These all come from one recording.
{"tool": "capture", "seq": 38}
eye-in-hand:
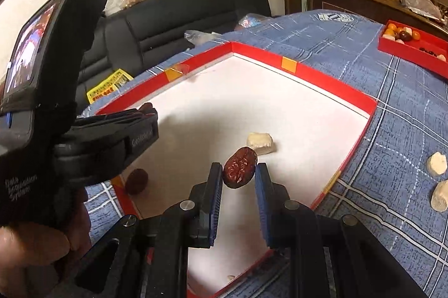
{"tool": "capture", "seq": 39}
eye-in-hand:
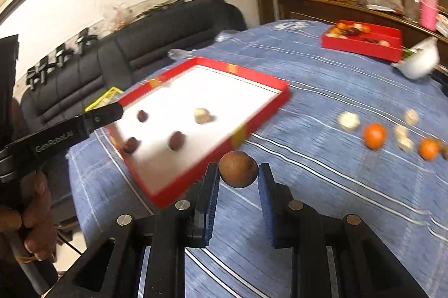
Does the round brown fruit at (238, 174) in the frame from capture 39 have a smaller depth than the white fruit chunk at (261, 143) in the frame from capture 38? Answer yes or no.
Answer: yes
